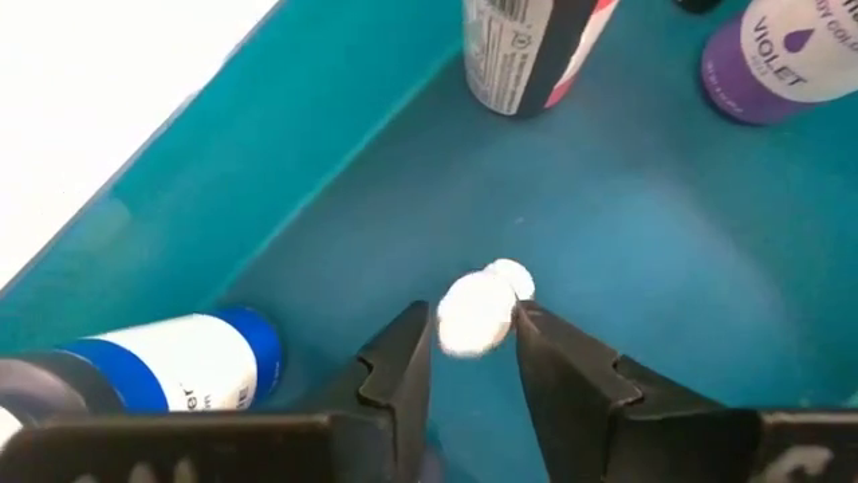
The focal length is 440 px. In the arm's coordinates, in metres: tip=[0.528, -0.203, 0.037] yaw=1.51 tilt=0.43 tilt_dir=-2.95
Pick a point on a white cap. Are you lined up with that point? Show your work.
White cap: at (477, 302)
Where the gripper would land: (476, 317)
Offset right in the image ≈ 0.001 m
Offset up in the image ≈ 0.004 m
Image right, in the arm's axes = (cos(yaw), sin(yaw)) = (cos(1.51), sin(1.51)) = (0.061, 0.998)
Image up, in the arm's axes = (-sin(yaw), cos(yaw)) = (-0.998, 0.061)
Move = offset right × image right + offset up × image up = 0.001 × (0.061, 0.998) + 0.004 × (-0.998, 0.061) = (-0.004, 0.001) m
New position = tip + move = (0.528, -0.203) + (-0.004, 0.001) = (0.524, -0.202) m
Distance to move = √((-0.004)² + 0.001²) = 0.004 m
Lined up (within 0.02 m)? 0.004 < 0.02, so yes
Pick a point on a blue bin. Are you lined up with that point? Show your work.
Blue bin: at (672, 213)
Where the gripper would land: (476, 317)
Offset right in the image ≈ 0.061 m
Offset up in the image ≈ 0.030 m
Image right, in the arm's axes = (cos(yaw), sin(yaw)) = (cos(1.51), sin(1.51)) = (0.061, 0.998)
Image up, in the arm's axes = (-sin(yaw), cos(yaw)) = (-0.998, 0.061)
Move = offset right × image right + offset up × image up = 0.061 × (0.061, 0.998) + 0.030 × (-0.998, 0.061) = (-0.026, 0.063) m
New position = tip + move = (0.528, -0.203) + (-0.026, 0.063) = (0.502, -0.140) m
Distance to move = √((-0.026)² + 0.063²) = 0.068 m
Lined up (within 0.02 m)? 0.068 ≥ 0.02, so no
